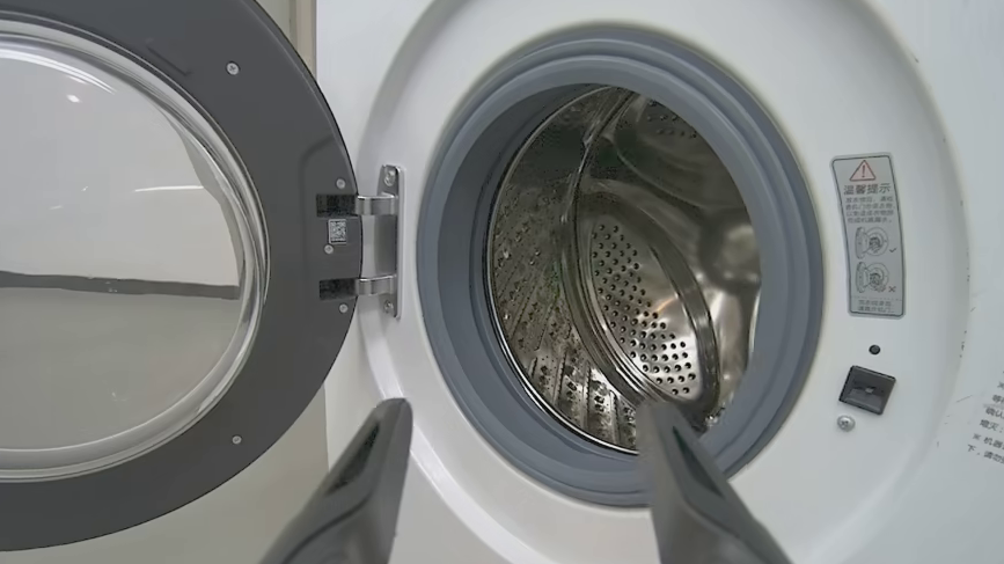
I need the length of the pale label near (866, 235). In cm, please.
8.3 centimeters
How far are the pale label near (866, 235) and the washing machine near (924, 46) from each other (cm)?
8.9 centimeters
